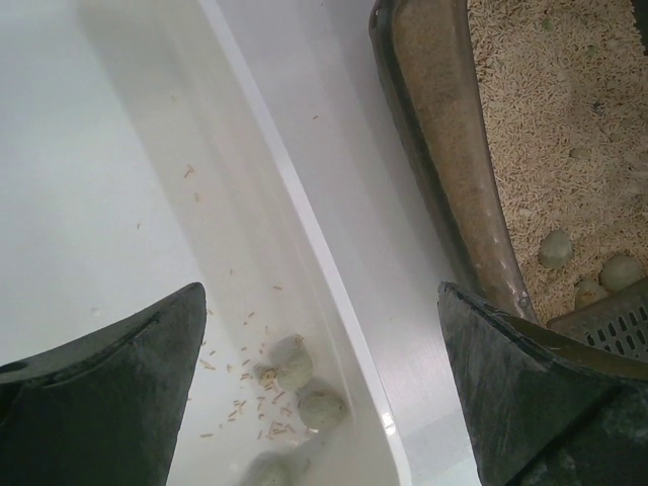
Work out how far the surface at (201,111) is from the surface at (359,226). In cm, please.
15.1 centimeters.
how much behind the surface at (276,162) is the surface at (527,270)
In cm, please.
11.7 centimeters.
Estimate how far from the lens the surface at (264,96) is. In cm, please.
30.3 centimeters.
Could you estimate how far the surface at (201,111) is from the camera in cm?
29.4 centimeters.
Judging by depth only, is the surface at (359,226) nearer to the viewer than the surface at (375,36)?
No.
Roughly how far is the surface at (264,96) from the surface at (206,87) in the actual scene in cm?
4.4 centimeters.
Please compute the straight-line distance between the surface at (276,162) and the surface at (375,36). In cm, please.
11.7 centimeters.
